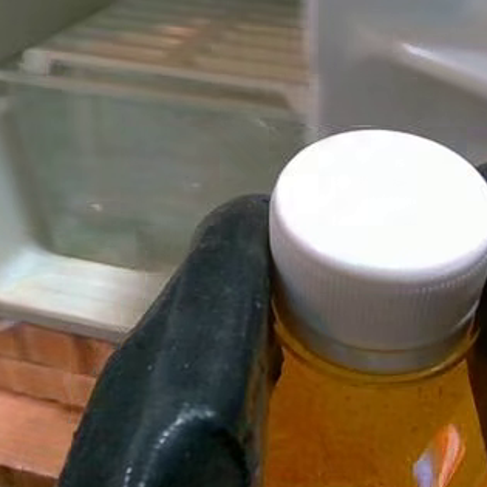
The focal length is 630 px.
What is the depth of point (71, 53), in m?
0.605
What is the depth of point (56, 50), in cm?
61.2
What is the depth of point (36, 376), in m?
0.760
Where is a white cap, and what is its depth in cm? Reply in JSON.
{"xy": [382, 217], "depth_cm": 7.3}
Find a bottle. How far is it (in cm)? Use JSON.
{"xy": [378, 483], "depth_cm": 9.4}
